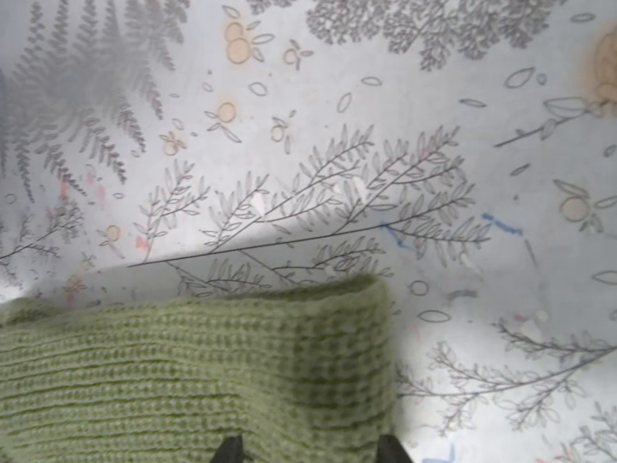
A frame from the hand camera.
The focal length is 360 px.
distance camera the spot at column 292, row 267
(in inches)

6.1 in

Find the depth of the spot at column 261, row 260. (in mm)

160 mm

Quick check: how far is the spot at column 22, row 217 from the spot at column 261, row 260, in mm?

163 mm

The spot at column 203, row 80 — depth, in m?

0.165 m

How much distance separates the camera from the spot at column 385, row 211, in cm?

13.9 cm

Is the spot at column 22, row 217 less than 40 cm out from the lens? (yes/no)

yes

